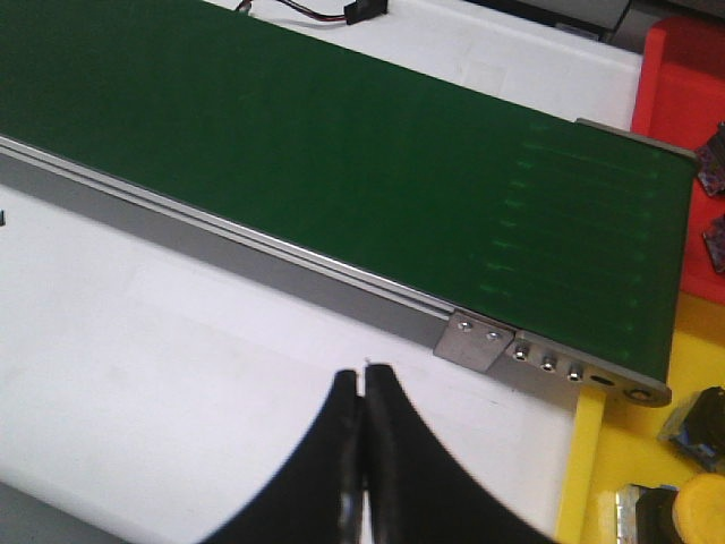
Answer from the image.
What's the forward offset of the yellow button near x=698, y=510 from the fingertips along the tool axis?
9.4 centimetres
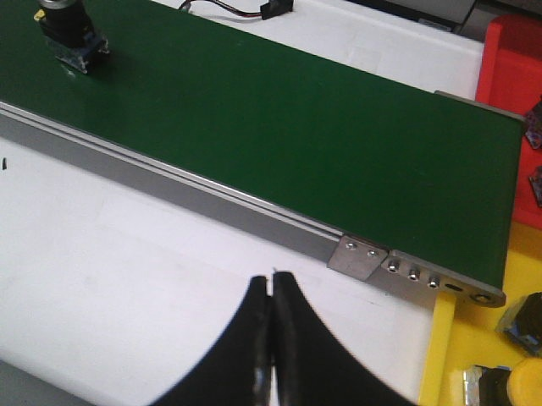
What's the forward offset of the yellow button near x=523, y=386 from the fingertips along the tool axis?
9.1 centimetres
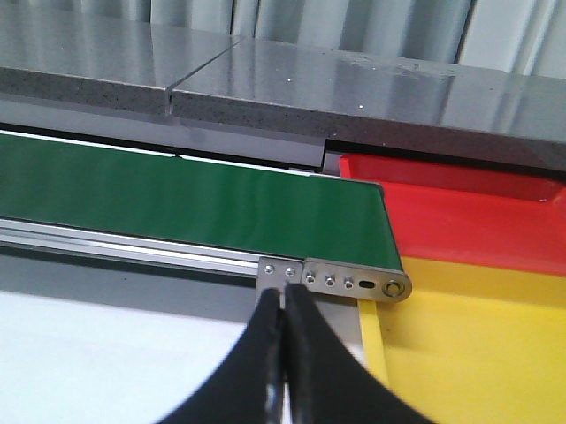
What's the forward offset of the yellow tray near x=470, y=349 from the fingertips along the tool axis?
19.3 centimetres
